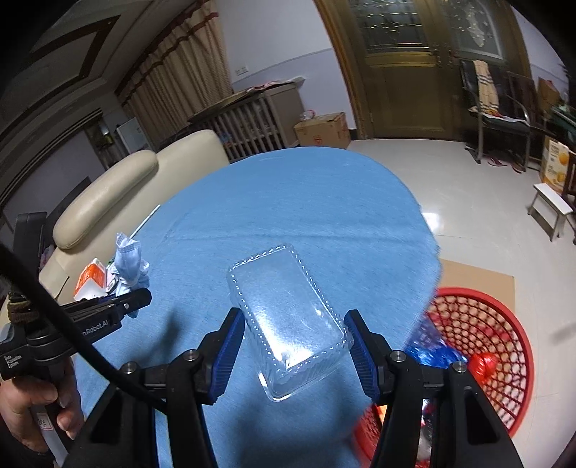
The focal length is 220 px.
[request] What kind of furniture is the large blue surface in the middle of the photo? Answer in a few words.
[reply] A bed with a blue cover
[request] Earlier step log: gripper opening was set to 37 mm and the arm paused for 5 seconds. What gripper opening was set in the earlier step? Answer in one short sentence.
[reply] The gripper opening was set to 37 mm.
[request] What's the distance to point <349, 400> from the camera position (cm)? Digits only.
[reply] 14.6
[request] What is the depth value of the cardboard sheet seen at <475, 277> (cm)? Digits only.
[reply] 32.8
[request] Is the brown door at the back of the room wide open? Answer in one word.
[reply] No
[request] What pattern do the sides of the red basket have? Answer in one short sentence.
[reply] The sides of the red basket are covered in rows of small holes.
